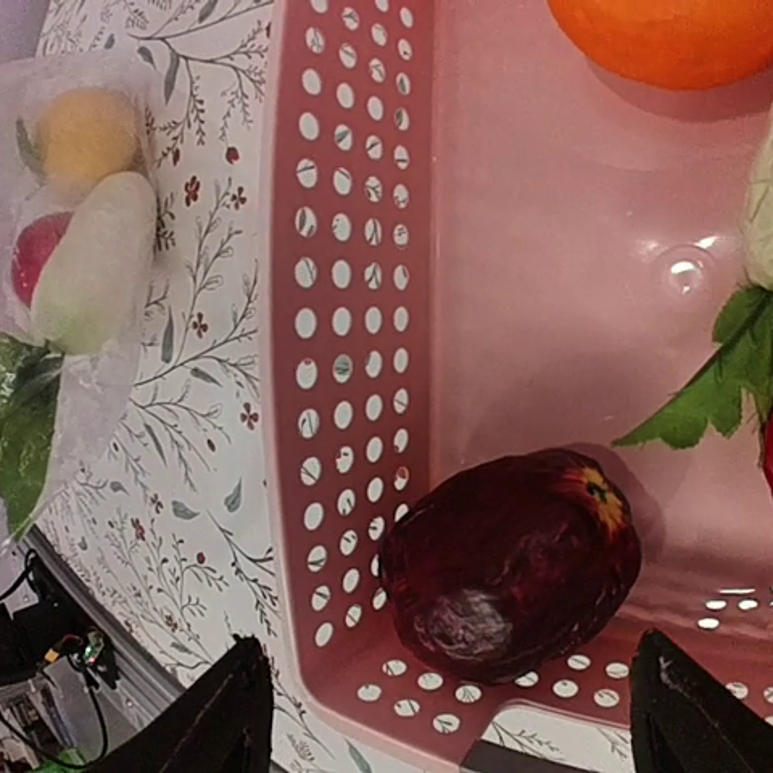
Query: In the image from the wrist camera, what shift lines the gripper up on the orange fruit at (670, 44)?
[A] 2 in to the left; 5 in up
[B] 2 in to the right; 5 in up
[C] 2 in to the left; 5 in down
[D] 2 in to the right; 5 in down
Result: B
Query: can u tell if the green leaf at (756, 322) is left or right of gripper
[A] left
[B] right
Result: B
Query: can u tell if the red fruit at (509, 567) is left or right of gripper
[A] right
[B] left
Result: A
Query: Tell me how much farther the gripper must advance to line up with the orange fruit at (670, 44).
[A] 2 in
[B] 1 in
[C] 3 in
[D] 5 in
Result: C
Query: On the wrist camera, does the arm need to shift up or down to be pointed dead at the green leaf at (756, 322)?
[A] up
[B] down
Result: A
